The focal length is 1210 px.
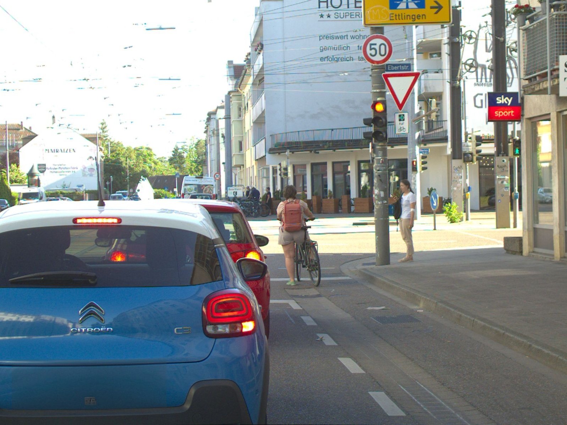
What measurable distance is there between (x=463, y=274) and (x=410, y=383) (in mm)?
9627

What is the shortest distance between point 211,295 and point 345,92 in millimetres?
68880

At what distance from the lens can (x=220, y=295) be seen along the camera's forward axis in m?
5.80

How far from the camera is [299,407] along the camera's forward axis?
28.8 feet

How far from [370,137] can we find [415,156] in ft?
21.5

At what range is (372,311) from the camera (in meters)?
15.8

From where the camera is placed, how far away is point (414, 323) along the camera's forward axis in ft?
46.8

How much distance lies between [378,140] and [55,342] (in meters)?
60.8

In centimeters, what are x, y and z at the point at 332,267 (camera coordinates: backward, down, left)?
(-2423, 109, -98)

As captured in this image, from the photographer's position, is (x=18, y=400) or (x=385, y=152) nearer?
(x=18, y=400)

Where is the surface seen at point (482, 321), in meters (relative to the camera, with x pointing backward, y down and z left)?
(-13.02, 1.16, -2.13)

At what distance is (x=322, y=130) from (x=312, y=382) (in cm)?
6439

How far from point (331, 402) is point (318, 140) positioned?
6523 centimetres

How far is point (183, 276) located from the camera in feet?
19.4

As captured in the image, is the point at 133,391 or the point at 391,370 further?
the point at 391,370

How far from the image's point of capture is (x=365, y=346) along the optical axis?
40.8 ft

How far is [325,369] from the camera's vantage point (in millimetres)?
10681

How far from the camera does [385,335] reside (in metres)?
13.3

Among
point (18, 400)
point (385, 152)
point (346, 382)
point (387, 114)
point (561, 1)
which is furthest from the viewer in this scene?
point (387, 114)

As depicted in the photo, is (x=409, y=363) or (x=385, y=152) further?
(x=385, y=152)

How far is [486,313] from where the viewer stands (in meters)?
13.8

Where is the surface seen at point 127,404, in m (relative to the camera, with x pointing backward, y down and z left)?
(-5.55, 0.88, 0.71)

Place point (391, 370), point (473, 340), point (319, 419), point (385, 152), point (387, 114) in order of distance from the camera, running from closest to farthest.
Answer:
point (319, 419)
point (391, 370)
point (473, 340)
point (385, 152)
point (387, 114)
